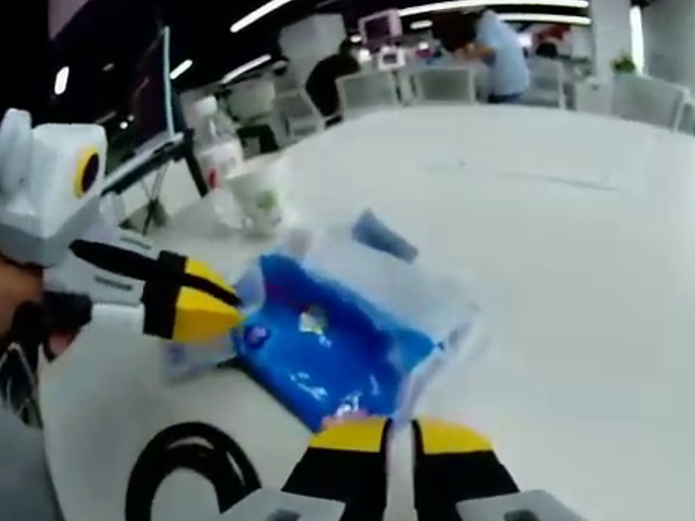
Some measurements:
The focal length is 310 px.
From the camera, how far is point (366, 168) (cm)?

Somewhere near 47.0 cm.

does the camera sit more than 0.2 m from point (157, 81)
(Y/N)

Y.

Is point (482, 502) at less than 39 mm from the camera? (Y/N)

N.

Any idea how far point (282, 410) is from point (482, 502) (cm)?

The distance is about 13.4 cm.

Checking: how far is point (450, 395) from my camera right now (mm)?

It's roughly 144 mm from the lens.

